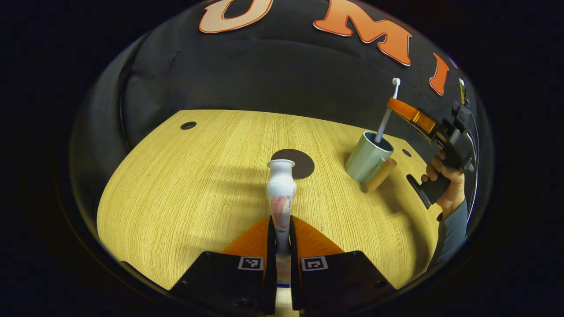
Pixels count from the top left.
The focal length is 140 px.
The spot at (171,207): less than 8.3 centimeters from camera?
no

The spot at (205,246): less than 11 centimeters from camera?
no

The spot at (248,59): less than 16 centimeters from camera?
no

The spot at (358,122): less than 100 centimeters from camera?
yes

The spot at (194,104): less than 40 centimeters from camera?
no

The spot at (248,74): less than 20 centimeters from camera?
no

